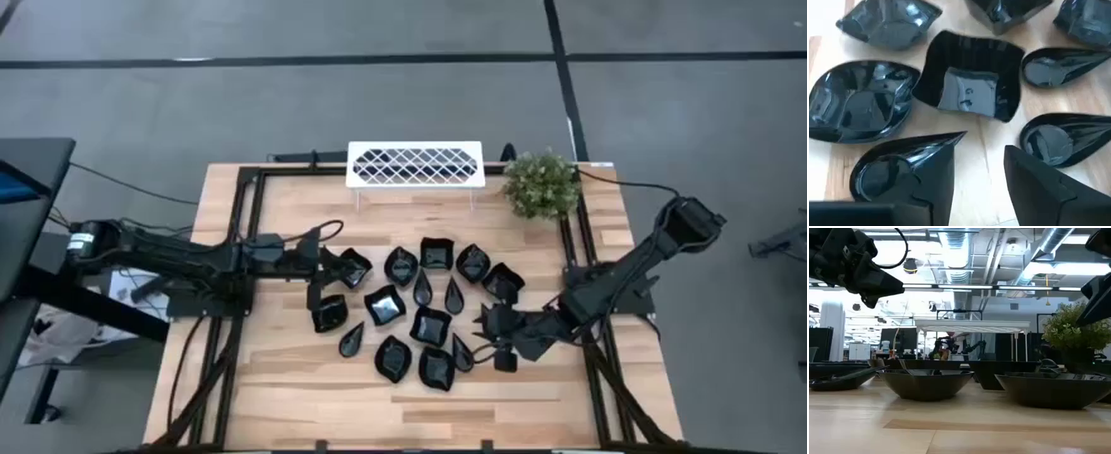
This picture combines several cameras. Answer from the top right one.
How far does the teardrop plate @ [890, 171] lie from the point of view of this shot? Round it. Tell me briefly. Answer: 7 in or so.
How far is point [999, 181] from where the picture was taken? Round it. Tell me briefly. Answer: 7 in from the camera.
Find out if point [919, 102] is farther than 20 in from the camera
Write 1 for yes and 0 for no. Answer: 0
